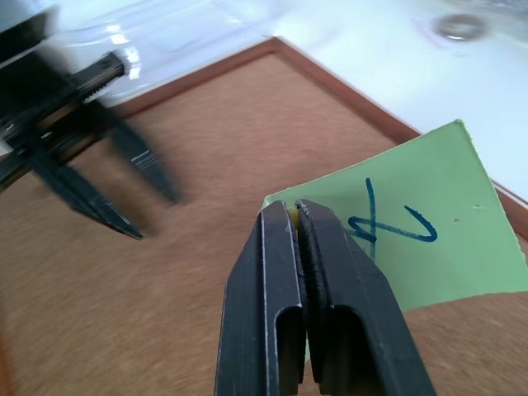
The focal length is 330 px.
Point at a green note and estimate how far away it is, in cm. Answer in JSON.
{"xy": [446, 247], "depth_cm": 9.9}
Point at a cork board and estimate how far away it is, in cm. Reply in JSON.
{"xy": [109, 313], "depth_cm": 17.2}
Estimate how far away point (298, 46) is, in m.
0.329
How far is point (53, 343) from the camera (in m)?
0.164
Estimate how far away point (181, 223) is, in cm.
20.3
